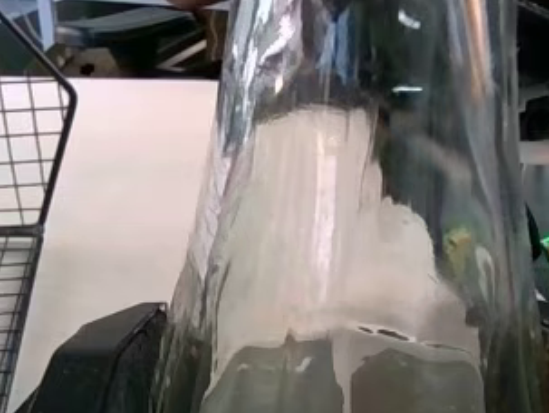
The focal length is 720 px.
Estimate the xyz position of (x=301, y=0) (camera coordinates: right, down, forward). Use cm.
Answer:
(0.3, -2.0, 7.2)

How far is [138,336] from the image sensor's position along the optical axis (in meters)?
0.082

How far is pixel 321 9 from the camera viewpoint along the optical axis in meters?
0.072

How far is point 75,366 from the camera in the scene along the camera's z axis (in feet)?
0.251

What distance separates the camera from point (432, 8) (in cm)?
7.1

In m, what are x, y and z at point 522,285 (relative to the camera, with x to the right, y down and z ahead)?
(0.026, 0.008, 0.073)

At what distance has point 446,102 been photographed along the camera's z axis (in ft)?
0.235

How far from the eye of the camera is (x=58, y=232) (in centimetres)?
35.6

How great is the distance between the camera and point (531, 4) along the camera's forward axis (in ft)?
0.436

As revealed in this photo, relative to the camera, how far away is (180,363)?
7.6cm

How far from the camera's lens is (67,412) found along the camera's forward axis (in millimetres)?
70

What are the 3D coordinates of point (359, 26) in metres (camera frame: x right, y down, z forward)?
(0.008, -0.017, 0.071)
